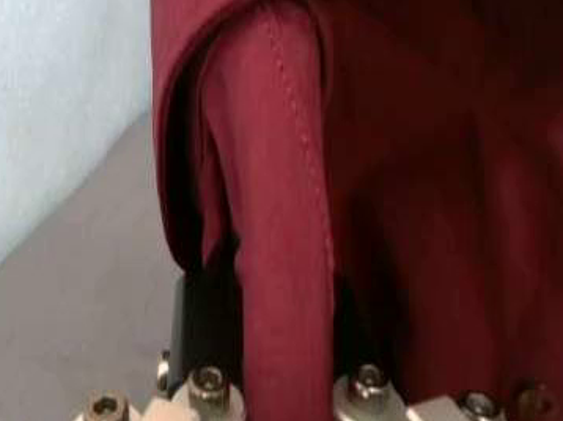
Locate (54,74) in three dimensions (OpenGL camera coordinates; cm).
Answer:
(-26.1, 11.8, -56.5)

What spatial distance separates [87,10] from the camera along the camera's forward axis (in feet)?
1.896

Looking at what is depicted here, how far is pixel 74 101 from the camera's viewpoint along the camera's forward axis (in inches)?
23.49

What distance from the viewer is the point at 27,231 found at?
590 millimetres

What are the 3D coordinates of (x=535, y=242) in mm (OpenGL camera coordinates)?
(79, -8, -173)

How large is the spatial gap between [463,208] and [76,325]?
1.470 feet

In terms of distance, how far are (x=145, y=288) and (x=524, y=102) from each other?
443mm

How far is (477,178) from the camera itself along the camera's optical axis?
0.174 metres

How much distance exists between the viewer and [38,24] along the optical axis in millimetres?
534

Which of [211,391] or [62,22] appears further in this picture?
[62,22]

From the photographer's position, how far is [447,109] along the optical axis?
16.7 cm

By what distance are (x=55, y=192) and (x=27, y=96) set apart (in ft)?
0.330

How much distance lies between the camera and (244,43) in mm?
107

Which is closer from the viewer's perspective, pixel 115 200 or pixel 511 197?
pixel 511 197

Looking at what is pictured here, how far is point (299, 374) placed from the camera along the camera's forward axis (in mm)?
96

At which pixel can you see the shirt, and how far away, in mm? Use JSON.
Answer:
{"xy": [459, 170], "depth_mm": 174}

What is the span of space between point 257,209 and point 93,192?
567mm

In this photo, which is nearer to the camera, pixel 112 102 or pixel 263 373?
pixel 263 373
